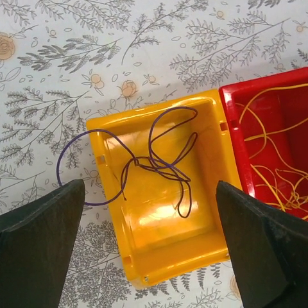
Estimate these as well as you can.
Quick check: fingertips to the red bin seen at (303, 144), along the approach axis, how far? 0.116 meters.
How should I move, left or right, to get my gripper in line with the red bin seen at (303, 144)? Right.
